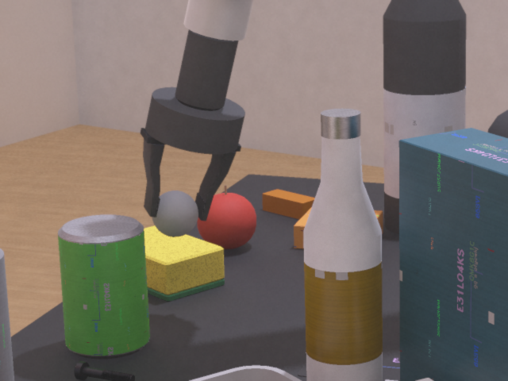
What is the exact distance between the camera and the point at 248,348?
1234 mm

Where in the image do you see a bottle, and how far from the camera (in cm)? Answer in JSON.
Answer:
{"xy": [343, 262], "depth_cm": 106.7}

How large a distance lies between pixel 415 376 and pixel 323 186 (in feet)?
0.54

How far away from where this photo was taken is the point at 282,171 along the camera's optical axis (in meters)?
5.36

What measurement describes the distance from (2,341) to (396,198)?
57.4 centimetres

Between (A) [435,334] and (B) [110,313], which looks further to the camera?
(B) [110,313]

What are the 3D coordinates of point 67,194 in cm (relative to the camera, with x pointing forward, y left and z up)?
(514.7, 67.4, -1.3)

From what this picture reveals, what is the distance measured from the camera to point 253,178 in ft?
5.85

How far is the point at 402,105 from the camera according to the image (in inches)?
59.09

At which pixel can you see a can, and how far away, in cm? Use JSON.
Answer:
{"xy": [104, 286], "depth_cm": 120.0}

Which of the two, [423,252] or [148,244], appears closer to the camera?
[423,252]

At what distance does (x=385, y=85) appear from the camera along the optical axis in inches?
59.86

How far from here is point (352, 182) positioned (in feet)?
3.50

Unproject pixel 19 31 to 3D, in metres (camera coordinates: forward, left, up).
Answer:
(5.888, 0.971, 0.659)

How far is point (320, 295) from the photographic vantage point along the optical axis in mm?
1081

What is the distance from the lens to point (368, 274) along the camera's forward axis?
3.529ft

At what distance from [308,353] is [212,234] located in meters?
0.39

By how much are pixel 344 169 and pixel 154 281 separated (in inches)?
14.14

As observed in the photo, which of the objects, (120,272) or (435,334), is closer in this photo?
(435,334)
